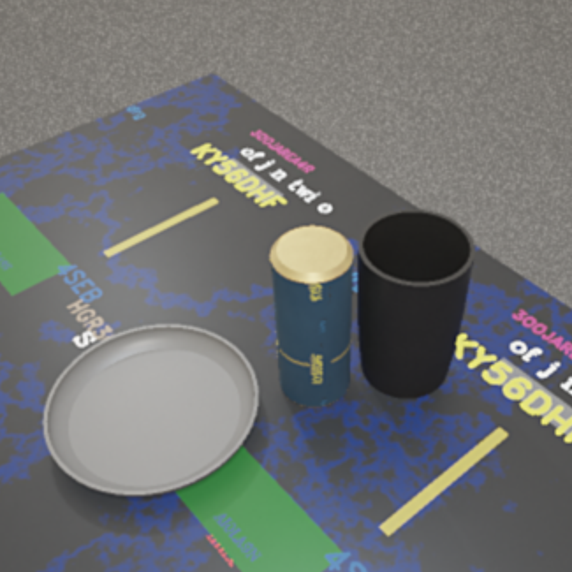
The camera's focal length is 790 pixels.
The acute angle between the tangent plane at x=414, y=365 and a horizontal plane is 87 degrees.
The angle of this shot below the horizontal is 44 degrees.
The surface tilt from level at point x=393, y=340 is 88 degrees.
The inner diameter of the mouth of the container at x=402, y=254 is 7 centimetres.
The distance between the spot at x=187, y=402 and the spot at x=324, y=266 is 16 centimetres.
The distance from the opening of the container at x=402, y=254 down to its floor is 12 centimetres.
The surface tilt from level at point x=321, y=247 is 0 degrees.
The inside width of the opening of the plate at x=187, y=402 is 15 centimetres.
